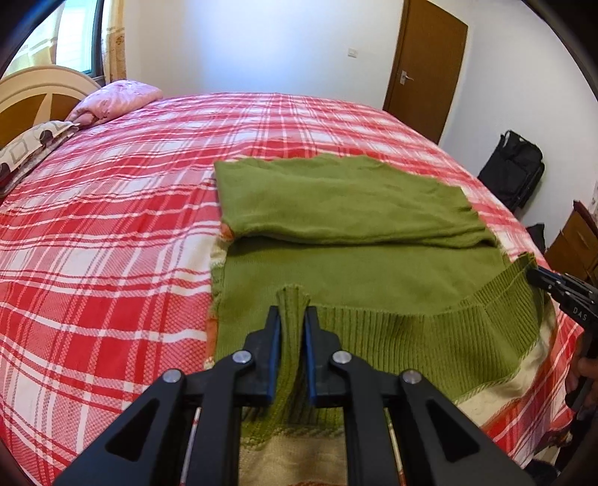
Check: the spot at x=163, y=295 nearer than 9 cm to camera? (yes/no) no
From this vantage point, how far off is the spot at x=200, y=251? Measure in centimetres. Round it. 20 cm
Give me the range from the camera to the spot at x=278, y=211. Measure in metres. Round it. 0.22 m
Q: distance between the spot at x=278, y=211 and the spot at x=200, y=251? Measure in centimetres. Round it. 8 cm
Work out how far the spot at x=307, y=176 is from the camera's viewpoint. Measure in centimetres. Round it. 31 cm
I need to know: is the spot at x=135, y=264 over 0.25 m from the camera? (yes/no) no
